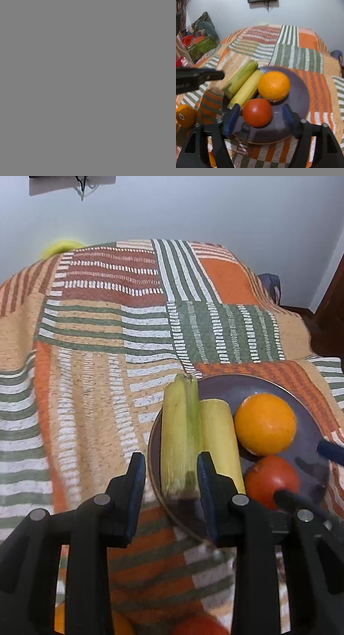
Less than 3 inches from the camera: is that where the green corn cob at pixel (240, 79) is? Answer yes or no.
No.
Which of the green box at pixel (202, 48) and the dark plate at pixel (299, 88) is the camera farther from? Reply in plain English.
The green box lies farther out.
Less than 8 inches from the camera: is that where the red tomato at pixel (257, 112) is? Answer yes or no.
Yes.
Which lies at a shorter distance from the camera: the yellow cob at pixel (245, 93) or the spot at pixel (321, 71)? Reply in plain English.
Pretty sure it's the yellow cob at pixel (245, 93).
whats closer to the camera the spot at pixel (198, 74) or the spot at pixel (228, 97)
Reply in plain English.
The spot at pixel (198, 74) is closer to the camera.
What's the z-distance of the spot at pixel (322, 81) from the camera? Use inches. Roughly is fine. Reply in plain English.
7 inches.
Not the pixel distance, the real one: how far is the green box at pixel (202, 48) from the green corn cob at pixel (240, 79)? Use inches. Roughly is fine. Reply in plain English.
About 54 inches, straight-line.
